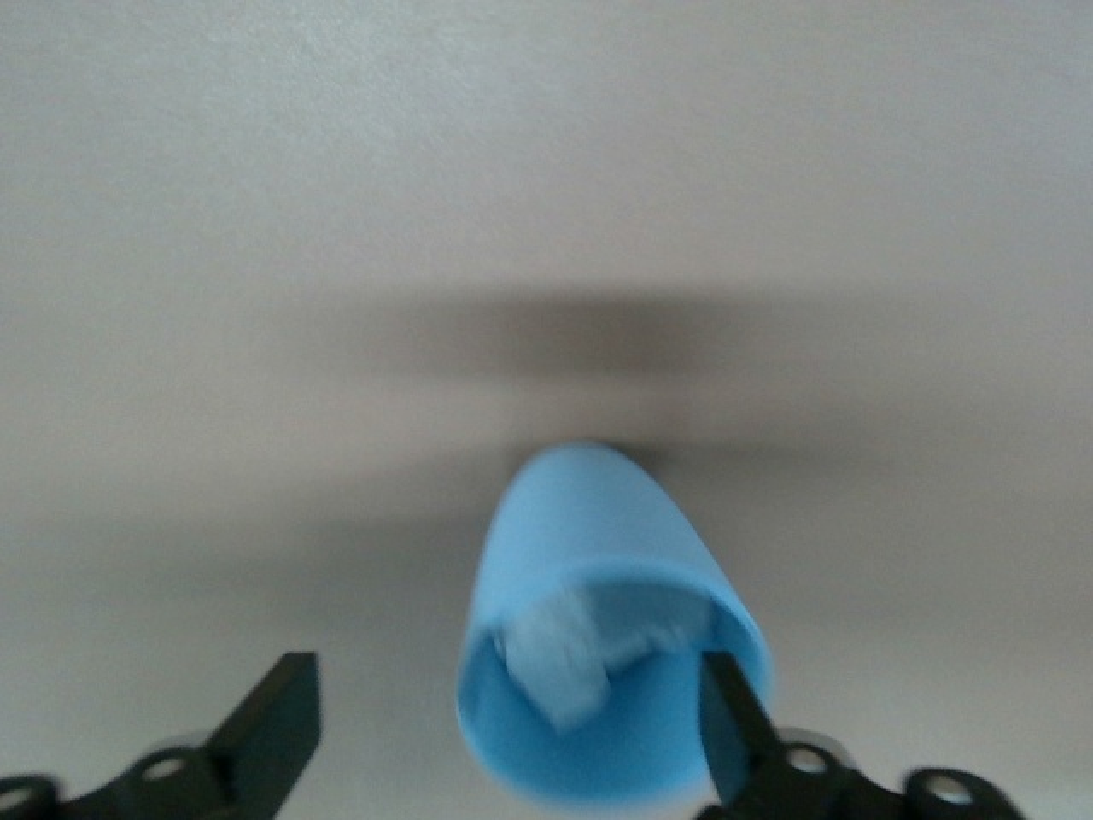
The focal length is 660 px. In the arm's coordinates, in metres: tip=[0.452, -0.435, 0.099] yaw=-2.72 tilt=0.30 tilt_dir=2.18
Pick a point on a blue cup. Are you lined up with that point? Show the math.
Blue cup: at (602, 598)
Spot straight below the gripper: (509, 522)
Error right in the picture ~ 0.026 m
Error up in the picture ~ -0.003 m
Picture right, in the arm's axes = (cos(yaw), sin(yaw)) = (cos(-2.72), sin(-2.72)) = (-0.912, -0.409)
Picture up, in the arm's axes = (-sin(yaw), cos(yaw)) = (0.409, -0.912)
Move = error right * picture right + error up * picture up = 0.026 * (-0.912, -0.409) + (-0.003) * (0.409, -0.912) = (-0.025, -0.008) m
Goal = tip + move = (0.452, -0.435) + (-0.025, -0.008) = (0.427, -0.443) m
Length of the move = sqrt((-0.025)**2 + (-0.008)**2) = 0.026 m
Lined up (within 0.02 m)? 0.026 >= 0.02, so no
